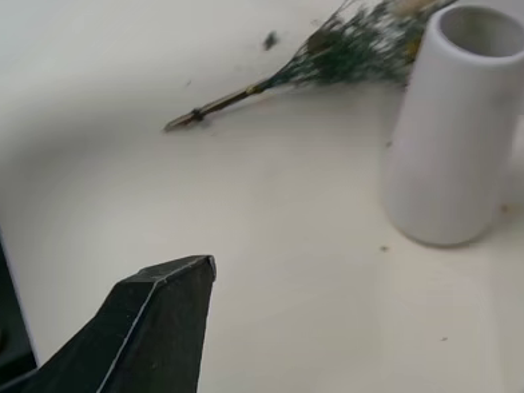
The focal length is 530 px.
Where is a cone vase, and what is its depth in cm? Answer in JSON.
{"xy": [457, 123], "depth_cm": 29.9}
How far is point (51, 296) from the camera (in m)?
0.315
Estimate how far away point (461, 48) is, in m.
0.304
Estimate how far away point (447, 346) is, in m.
0.313
